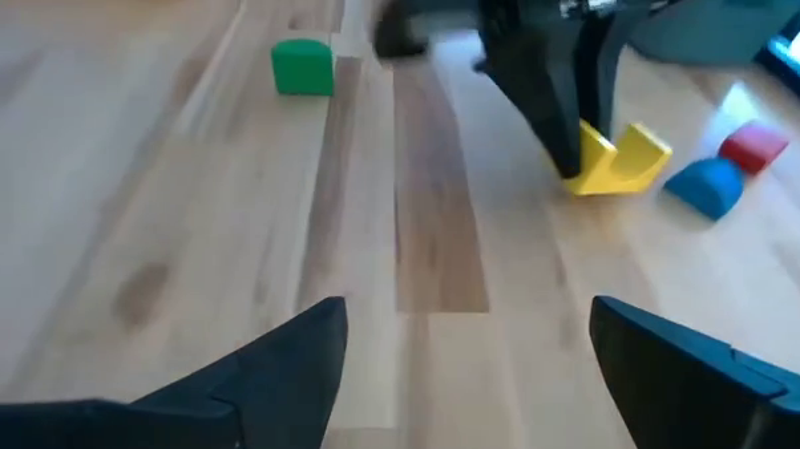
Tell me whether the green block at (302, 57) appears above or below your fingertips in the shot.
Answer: Above
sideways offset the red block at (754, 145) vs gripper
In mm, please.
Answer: Right: 204 millimetres
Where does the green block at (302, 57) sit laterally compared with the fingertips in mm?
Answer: Left: 95 millimetres
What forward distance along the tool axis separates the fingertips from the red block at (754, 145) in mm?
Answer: 197 millimetres
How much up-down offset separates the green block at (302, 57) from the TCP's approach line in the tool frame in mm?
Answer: Up: 68 millimetres
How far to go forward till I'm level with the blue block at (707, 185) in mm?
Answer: 160 millimetres
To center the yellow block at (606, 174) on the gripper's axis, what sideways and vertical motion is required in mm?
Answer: Right: 85 millimetres and up: 6 millimetres
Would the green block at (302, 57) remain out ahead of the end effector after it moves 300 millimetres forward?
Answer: No
